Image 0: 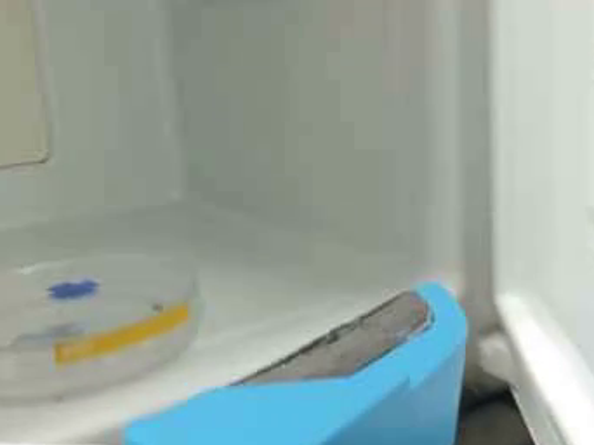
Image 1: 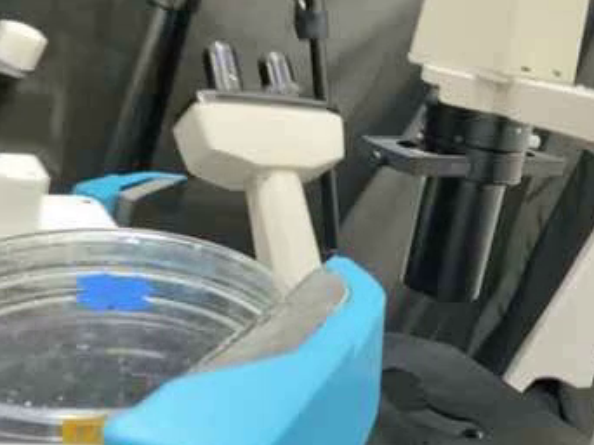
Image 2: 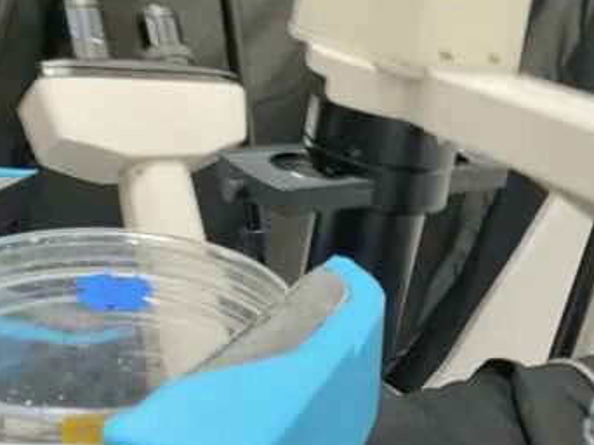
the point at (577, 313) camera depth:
107.6 cm
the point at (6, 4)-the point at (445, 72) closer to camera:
the point at (445, 72)
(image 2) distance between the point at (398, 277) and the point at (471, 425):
51.9 cm
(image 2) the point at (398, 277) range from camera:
30.7 cm
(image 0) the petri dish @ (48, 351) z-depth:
24.6 cm
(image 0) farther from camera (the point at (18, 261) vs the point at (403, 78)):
the point at (18, 261)
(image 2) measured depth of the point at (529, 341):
117.2 cm
